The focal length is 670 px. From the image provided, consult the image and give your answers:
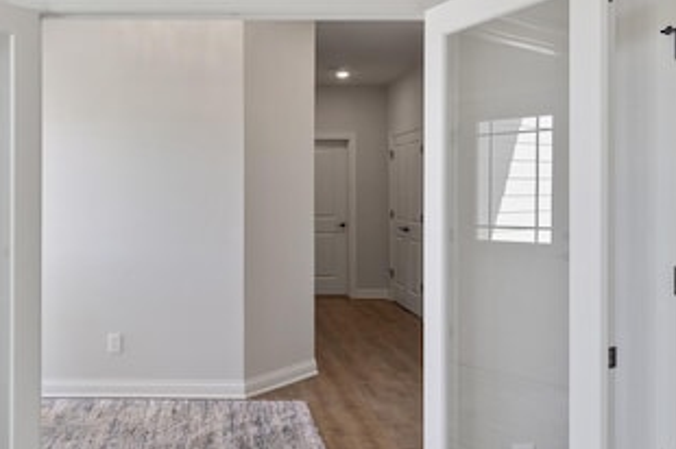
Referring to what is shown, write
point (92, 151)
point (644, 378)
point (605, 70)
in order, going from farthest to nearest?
1. point (92, 151)
2. point (644, 378)
3. point (605, 70)

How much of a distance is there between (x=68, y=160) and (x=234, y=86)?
4.07 feet

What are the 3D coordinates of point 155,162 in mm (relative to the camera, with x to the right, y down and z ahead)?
(-1240, -422, 4372)

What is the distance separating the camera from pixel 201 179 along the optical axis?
14.5 feet

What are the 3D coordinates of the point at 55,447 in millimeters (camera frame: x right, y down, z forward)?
(-1532, 1218, 3439)

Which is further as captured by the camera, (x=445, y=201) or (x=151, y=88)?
(x=151, y=88)

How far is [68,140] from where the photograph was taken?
428cm

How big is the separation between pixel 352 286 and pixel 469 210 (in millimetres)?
6354

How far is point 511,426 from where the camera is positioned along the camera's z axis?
2.49m

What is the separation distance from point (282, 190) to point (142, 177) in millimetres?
1039

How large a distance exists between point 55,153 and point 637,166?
11.2 ft

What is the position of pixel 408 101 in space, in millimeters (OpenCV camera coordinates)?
(763, -1440, 8037)

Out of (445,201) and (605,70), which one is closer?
(605,70)

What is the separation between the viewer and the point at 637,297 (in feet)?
8.38

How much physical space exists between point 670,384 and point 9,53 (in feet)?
8.19

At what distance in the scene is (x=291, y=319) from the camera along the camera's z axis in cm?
502

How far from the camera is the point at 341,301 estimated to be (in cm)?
849

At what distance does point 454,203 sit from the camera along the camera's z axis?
2564 millimetres

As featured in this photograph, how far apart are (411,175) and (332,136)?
4.24ft

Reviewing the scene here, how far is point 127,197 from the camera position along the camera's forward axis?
4.34 metres

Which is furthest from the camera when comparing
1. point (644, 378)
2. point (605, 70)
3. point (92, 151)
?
point (92, 151)

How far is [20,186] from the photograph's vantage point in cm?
226

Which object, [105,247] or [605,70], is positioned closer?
[605,70]
